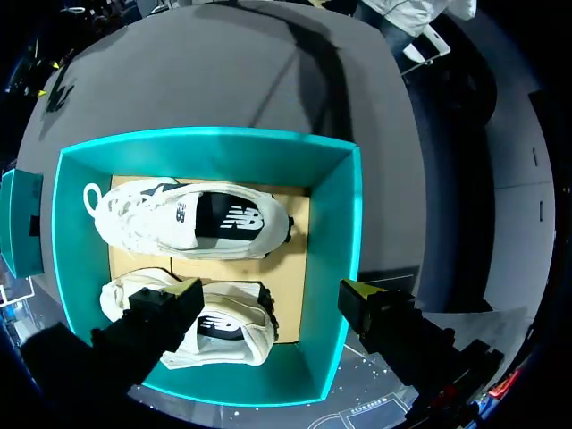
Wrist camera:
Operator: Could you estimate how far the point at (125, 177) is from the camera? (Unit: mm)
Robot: 244 mm.
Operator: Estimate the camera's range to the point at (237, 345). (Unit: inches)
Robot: 7.9 in.
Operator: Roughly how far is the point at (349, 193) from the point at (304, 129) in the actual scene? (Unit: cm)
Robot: 18.0 cm.
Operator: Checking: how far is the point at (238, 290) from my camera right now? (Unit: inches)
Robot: 9.9 in.
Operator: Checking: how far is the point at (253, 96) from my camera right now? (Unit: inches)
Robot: 11.2 in.
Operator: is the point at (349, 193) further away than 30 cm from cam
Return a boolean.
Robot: False
